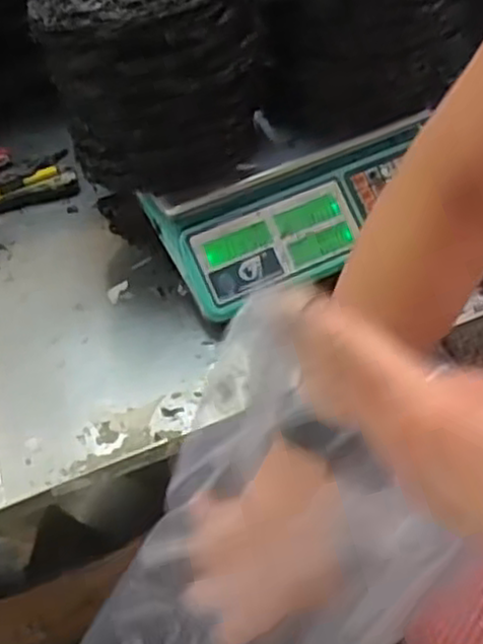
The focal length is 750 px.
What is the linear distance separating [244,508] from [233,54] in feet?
1.450

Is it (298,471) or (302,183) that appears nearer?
(298,471)

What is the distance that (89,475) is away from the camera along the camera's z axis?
0.691m

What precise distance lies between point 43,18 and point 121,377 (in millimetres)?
347

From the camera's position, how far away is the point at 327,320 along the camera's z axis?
0.276m

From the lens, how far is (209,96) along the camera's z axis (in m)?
0.710

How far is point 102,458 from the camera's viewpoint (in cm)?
69.6

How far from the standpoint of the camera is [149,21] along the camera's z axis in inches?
25.12

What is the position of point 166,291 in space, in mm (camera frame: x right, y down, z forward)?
(-82, -34, 826)

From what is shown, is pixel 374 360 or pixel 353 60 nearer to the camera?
pixel 374 360

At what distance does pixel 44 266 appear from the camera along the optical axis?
0.856m

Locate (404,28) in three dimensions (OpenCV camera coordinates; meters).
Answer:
(0.164, -0.295, 0.736)

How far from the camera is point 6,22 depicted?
999 mm

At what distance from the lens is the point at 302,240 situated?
77.6 cm

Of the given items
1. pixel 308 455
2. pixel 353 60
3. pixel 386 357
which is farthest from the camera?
pixel 353 60

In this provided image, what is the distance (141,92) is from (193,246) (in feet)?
0.519

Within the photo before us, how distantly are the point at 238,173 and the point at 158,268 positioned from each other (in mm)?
150

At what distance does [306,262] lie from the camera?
0.771 m

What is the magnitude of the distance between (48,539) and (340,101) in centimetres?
72.5

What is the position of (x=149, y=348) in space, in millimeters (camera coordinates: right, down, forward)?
(-95, 27, 778)

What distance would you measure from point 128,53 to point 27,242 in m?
0.313

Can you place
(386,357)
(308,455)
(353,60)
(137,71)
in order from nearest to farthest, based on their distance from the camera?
1. (386,357)
2. (308,455)
3. (137,71)
4. (353,60)

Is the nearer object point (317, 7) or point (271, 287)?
point (317, 7)
